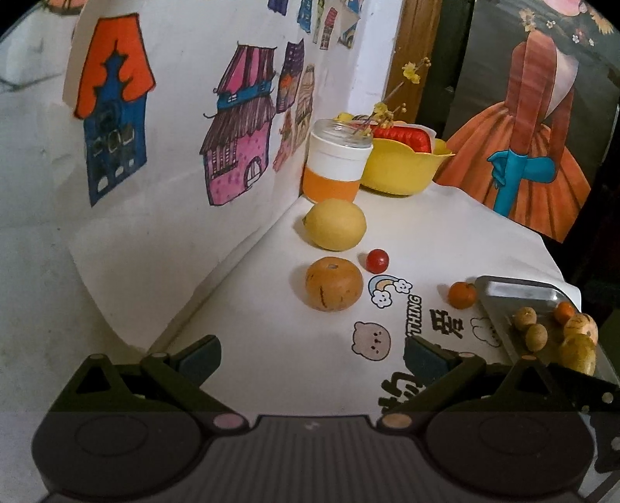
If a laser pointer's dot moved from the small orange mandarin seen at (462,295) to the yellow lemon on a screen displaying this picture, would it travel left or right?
left
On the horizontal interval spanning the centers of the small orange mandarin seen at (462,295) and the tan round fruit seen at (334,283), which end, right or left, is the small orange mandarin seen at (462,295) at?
right
